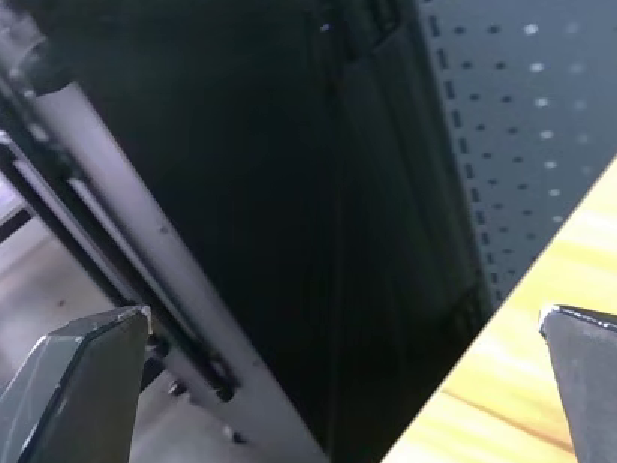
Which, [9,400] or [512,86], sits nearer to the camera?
[9,400]

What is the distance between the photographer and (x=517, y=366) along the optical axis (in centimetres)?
27.6

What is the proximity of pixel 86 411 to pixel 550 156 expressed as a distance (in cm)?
48.5

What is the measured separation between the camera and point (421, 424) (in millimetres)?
276

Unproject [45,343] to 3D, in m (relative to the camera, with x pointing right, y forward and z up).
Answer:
(-0.036, 0.079, -0.015)

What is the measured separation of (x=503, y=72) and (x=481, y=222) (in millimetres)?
197

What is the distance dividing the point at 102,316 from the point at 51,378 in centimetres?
2.3

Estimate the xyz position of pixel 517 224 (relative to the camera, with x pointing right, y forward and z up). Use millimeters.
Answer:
(209, 596, 7)

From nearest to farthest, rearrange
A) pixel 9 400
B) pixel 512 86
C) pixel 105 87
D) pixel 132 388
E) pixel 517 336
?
pixel 9 400, pixel 132 388, pixel 517 336, pixel 105 87, pixel 512 86

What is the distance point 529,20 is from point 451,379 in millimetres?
277

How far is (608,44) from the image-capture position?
0.382 m

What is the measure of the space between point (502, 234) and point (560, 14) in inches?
10.66

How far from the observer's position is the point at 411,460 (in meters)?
0.261

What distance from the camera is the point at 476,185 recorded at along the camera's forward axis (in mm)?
600

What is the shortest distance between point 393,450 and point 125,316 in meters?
0.210

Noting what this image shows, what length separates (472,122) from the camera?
54.5 centimetres

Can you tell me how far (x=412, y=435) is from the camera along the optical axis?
0.273 meters

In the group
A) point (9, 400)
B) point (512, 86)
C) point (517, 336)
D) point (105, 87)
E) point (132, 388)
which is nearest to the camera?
point (9, 400)

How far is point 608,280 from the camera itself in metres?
0.294

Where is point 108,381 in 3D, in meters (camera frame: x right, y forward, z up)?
(-0.029, 0.083, -0.022)

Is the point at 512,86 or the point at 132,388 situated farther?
the point at 512,86

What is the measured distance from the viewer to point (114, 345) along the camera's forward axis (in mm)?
87

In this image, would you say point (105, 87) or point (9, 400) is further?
point (105, 87)
